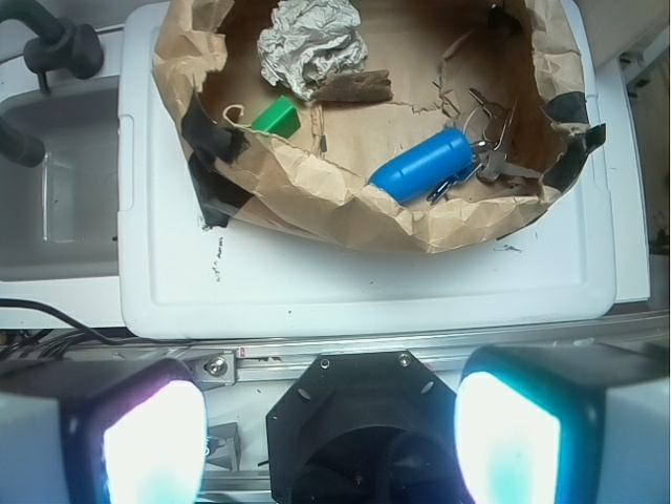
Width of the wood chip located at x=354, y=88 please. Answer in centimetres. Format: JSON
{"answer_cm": 2.2}

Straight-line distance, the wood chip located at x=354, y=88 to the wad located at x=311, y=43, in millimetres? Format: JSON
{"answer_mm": 48}

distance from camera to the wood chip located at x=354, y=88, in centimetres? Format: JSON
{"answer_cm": 27.9}

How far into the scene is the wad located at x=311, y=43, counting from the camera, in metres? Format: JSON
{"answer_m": 0.264}

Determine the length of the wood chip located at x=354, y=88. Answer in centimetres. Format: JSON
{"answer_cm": 6.4}

